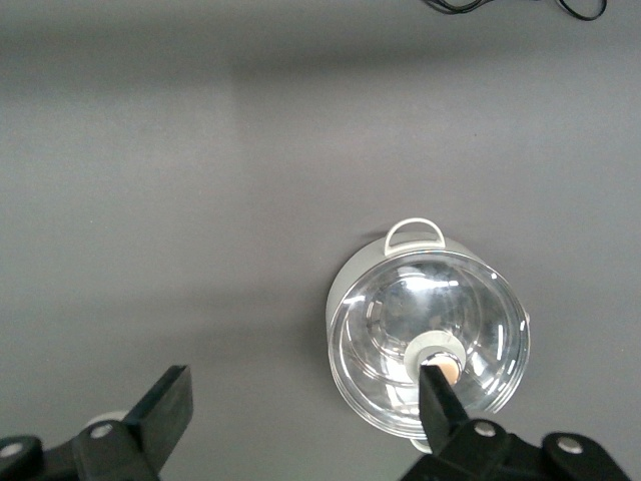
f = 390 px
What's the distance from my viewpoint to the spot at (456, 163)?
A: 553 millimeters B: 1008 millimeters
A
Which is nearer in depth, the spot at (297, 224) or the stockpot at (426, 342)?
A: the spot at (297, 224) B: the stockpot at (426, 342)
B
For the spot at (604, 97) and the spot at (349, 462), whose distance to the camera is larger?
A: the spot at (604, 97) B: the spot at (349, 462)
B
